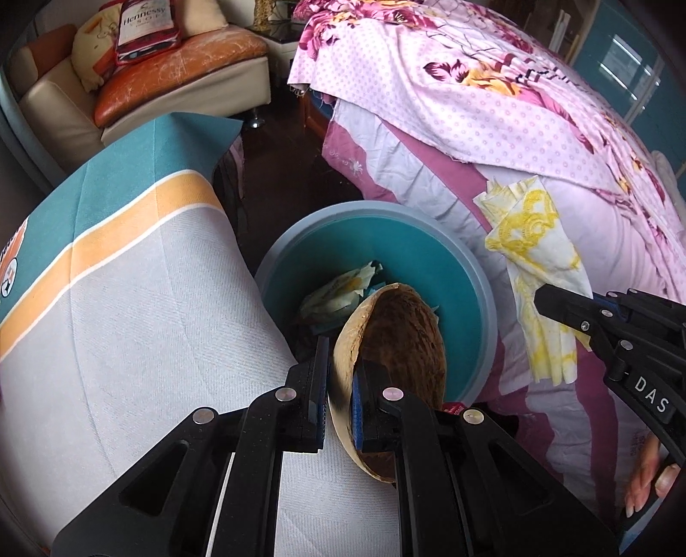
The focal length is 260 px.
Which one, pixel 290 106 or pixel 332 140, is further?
pixel 290 106

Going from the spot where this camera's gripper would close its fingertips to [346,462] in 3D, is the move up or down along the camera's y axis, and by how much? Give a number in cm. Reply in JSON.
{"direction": "down", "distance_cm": 7.3}

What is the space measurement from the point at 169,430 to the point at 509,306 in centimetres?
42.3

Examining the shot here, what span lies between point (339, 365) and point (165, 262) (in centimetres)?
14.9

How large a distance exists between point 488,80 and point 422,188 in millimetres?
209

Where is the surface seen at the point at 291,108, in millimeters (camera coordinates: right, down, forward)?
(-211, -808, 1055)

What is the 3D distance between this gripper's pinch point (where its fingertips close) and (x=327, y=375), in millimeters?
29

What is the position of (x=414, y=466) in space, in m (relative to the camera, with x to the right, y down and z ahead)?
(0.019, 0.045, 0.049)

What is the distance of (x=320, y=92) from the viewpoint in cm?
45.5

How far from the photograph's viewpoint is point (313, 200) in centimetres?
88.3

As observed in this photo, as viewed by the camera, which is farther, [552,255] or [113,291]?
[113,291]

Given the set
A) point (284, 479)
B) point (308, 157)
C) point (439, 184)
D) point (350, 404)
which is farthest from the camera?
point (308, 157)

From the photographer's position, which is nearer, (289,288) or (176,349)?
(176,349)

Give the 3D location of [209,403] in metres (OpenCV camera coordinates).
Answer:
(-0.077, 0.076, 0.133)

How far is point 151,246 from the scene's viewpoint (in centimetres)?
16.9

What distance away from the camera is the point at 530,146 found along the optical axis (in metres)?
0.197

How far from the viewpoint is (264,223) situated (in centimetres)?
84.3

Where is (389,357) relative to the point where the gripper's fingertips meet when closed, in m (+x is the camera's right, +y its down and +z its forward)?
(0.035, 0.015, 0.029)

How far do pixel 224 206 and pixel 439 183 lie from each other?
0.385m

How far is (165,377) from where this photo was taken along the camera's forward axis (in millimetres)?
135

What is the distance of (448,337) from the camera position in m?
0.299

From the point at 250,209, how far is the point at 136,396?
32.17 inches

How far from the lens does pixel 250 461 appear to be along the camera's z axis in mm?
50

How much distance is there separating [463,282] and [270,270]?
200 mm

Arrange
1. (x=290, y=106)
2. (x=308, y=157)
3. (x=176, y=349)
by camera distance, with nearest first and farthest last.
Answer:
(x=176, y=349) → (x=308, y=157) → (x=290, y=106)

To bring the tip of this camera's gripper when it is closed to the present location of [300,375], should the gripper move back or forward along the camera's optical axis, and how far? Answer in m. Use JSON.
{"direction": "back", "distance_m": 0.038}

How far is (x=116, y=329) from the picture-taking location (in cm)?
14.2
